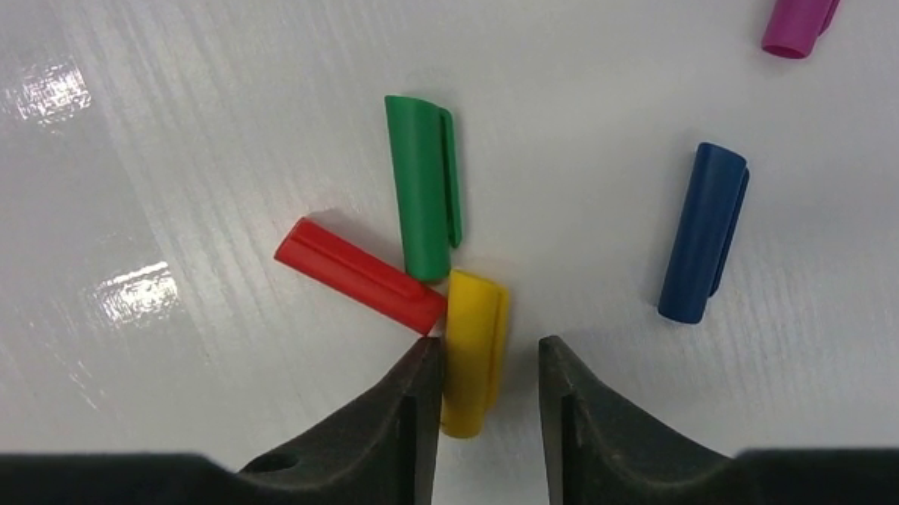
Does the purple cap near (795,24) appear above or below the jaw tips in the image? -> In the image, the purple cap near (795,24) is above the jaw tips.
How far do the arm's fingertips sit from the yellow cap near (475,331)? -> It's 0.9 centimeters.
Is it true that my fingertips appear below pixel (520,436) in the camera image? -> No.
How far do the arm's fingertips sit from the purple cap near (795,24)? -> It's 10.1 centimeters.
